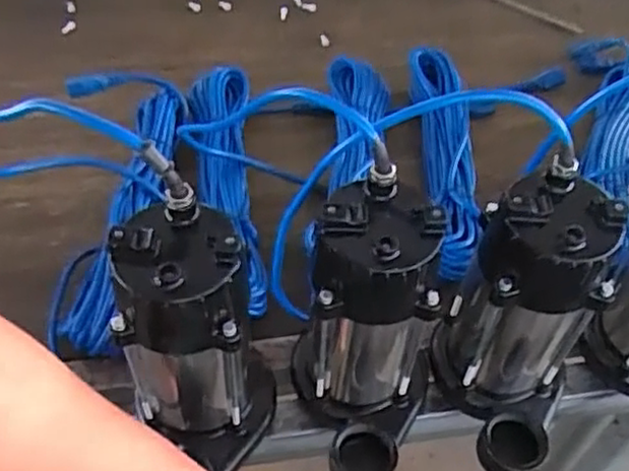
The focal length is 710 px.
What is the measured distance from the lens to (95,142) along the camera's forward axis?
88.9 centimetres

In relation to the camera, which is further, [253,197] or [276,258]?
[253,197]

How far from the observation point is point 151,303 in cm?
44.9

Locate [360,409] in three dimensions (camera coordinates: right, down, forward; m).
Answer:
(0.040, 0.152, 0.618)

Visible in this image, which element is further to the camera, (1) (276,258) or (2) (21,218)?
(2) (21,218)

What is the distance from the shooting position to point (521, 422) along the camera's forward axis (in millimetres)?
621

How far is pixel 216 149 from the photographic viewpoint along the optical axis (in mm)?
812

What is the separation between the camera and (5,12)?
1.06 metres

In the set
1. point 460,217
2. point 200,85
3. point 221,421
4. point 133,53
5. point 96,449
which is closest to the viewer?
point 96,449

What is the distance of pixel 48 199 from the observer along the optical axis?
0.82 metres

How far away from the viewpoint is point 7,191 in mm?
818

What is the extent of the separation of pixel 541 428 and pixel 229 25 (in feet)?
2.44

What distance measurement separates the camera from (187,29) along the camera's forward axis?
108.4 centimetres

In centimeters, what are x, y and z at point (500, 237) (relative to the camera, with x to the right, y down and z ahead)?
(13.3, 0.1, 50.6)

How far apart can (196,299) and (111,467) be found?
11.2 cm

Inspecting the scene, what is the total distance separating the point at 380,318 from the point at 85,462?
221 millimetres

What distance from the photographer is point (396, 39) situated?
1.11 metres

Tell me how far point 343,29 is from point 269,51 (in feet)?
0.39

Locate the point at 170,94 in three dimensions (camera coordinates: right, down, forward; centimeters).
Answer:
(-17.3, -16.9, 86.3)

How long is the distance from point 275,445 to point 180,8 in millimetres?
736

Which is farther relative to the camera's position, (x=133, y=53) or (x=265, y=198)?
(x=133, y=53)

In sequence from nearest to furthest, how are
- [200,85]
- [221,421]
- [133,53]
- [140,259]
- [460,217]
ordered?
[140,259], [221,421], [460,217], [200,85], [133,53]

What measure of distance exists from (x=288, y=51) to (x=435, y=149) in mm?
354
